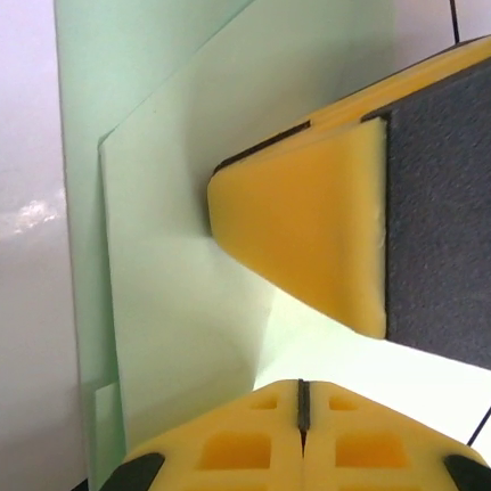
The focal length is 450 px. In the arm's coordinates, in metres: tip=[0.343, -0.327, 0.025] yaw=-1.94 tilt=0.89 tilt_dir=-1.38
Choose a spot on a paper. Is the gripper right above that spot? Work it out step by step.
Paper: pixel (313, 40)
Going straight down, the gripper lands at: (256, 385)
Offset right in the image ≈ 0.016 m
Offset up in the image ≈ 0.082 m
Image right, in the arm's axes = (cos(yaw), sin(yaw)) = (cos(-1.94), sin(-1.94)) = (-0.361, -0.933)
Image up, in the arm's axes = (-sin(yaw), cos(yaw)) = (0.933, -0.361)
Move = offset right × image right + offset up × image up = 0.016 × (-0.361, -0.933) + 0.082 × (0.933, -0.361) = (0.071, -0.045) m
New position = tip + move = (0.343, -0.327) + (0.071, -0.045) = (0.414, -0.372) m
Distance to move = √(0.071² + (-0.045)²) = 0.084 m
Lined up (within 0.02 m)? 0.084 ≥ 0.02, so no
